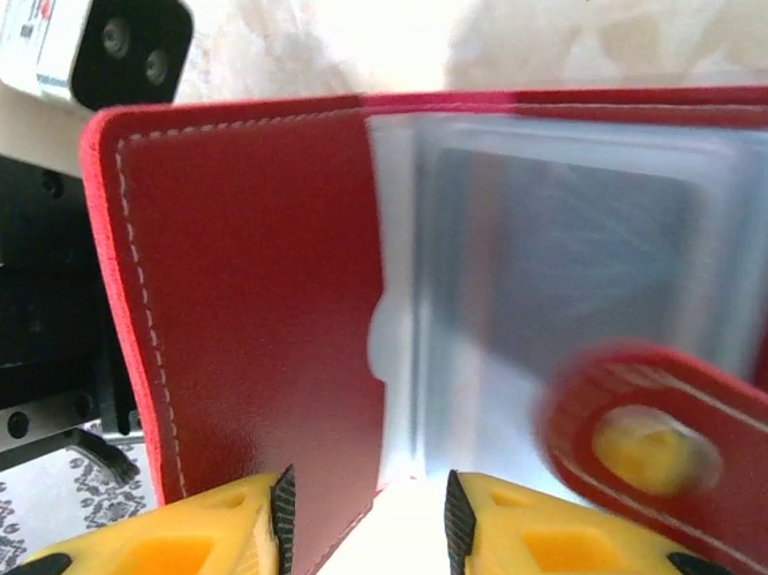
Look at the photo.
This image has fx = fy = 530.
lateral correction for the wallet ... Left.
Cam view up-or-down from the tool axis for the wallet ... Up.
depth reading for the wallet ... 3.5 inches.
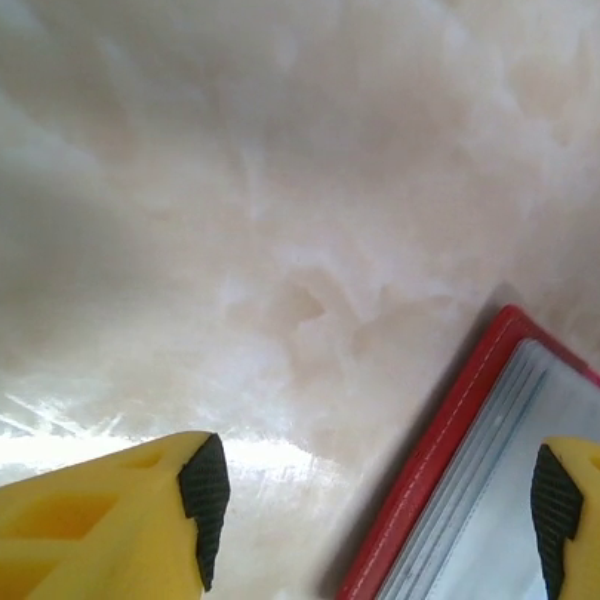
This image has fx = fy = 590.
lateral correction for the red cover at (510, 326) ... Right.
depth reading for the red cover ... 6.7 inches.
